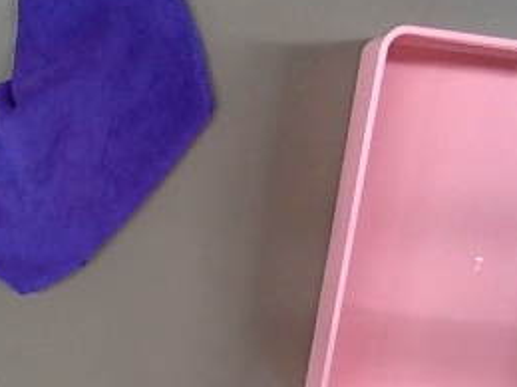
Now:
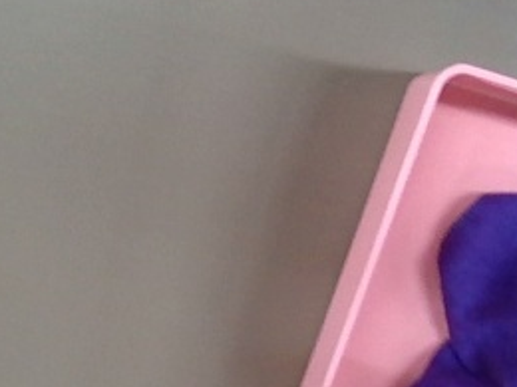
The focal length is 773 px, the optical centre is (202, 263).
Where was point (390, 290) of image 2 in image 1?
[376, 239]
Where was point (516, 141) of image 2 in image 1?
[465, 86]
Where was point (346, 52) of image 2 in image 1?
[300, 32]
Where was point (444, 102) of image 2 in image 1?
[393, 61]
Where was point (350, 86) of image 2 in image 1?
[309, 61]
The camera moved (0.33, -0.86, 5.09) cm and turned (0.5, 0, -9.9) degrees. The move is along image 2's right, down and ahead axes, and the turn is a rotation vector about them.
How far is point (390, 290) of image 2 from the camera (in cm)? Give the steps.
Match in image 1: (376, 239)
Lens distortion: small
With the camera's turn undone = (376, 239) rotated by (-0.5, 0, 9.9) degrees = (377, 276)
Disparity in y = 276 - 290 = -14 px
Pixels from centre = 276 - 263 = 13 px
Depth = (focal length * move down - pixels from centre * move ahead) / disparity = (773 * (-0.86) - 13 * 5.09) / (-14) = (-664.78 - 66.17) / (-14) = -730.95 / (-14) = 52.2 cm
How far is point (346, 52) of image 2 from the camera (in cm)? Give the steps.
Match in image 1: (300, 32)
Lens distortion: small
With the camera's turn undone = (300, 32) rotated by (-0.5, 0, 9.9) degrees = (337, 60)
Disparity in x = 337 - 346 = -9 px, too small to triangulate
Depth by eye ~ 47.1 cm
